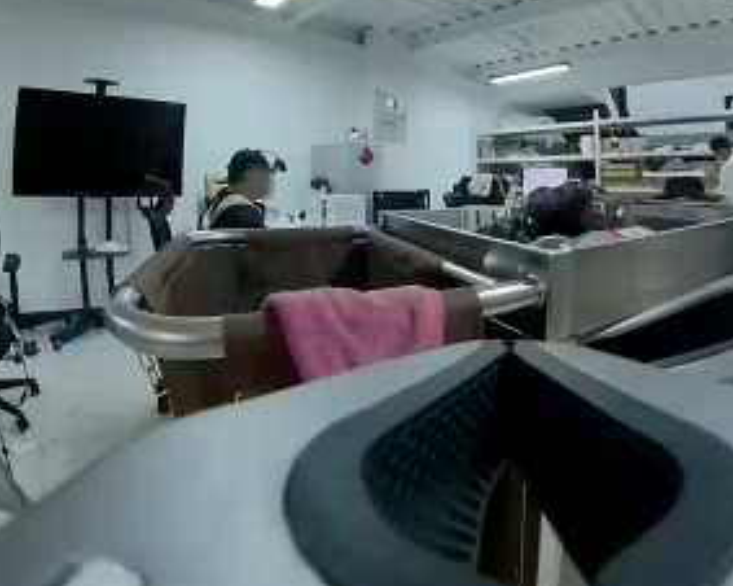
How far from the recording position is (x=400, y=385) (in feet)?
0.33

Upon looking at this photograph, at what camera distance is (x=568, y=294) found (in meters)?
0.32

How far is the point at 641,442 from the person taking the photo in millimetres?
66

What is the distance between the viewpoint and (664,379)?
0.08 meters

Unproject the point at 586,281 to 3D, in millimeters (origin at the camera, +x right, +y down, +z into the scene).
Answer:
(190, 0, 319)

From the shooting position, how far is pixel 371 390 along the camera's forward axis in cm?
9.9

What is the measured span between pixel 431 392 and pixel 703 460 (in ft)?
0.19

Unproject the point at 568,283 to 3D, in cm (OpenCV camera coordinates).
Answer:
(17.0, 0.1, 31.6)

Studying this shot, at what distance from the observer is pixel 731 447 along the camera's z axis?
0.05 m

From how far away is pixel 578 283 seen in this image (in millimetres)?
318

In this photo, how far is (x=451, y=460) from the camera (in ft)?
0.33

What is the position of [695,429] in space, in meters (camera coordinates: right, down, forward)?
(0.057, 0.031, 0.061)

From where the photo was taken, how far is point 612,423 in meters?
0.07
